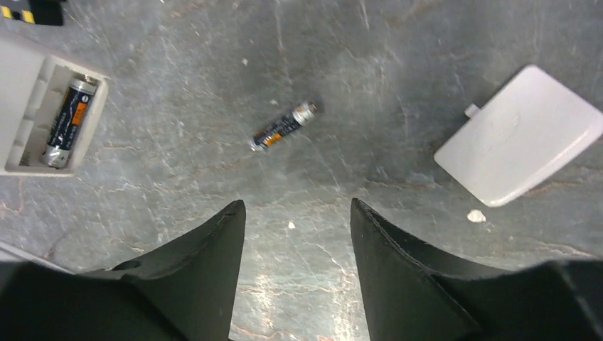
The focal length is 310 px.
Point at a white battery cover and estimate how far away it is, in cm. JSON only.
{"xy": [523, 145], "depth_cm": 11.8}
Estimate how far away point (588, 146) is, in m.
0.11
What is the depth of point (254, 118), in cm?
17.2
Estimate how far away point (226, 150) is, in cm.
18.9
